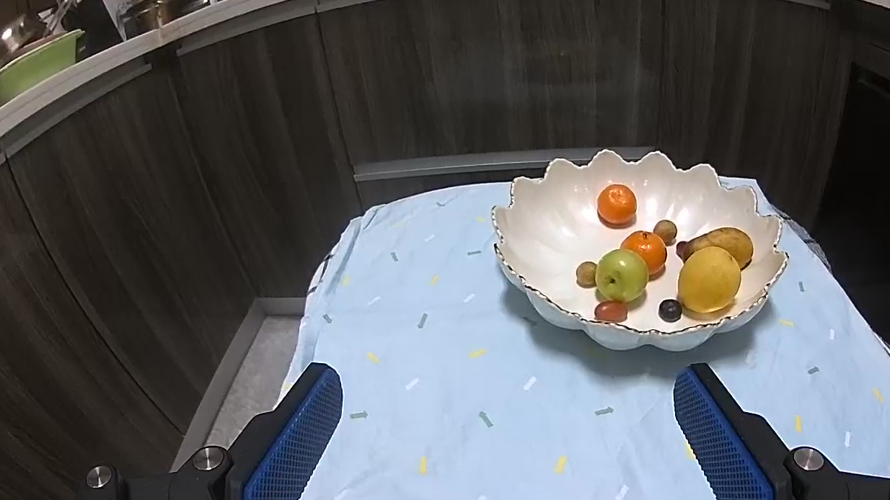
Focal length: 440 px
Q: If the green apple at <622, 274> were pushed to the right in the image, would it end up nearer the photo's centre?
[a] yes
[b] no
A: [b]
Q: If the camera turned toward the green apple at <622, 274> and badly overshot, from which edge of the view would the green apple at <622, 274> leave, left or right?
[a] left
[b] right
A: [a]
